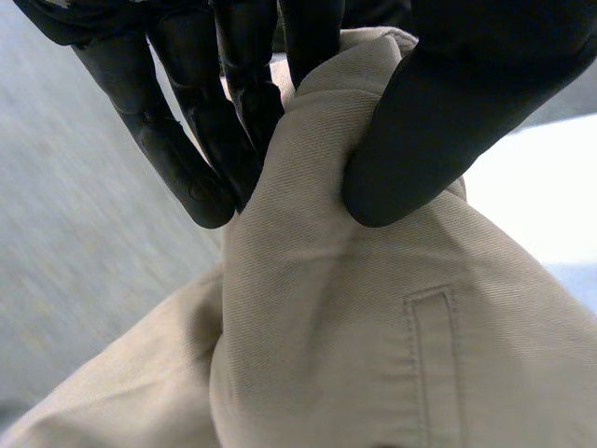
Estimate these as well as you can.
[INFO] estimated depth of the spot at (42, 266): 57 cm
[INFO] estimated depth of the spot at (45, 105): 57 cm
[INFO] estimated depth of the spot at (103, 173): 61 cm
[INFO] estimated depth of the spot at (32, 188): 57 cm
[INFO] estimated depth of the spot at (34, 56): 56 cm
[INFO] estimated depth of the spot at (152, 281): 64 cm
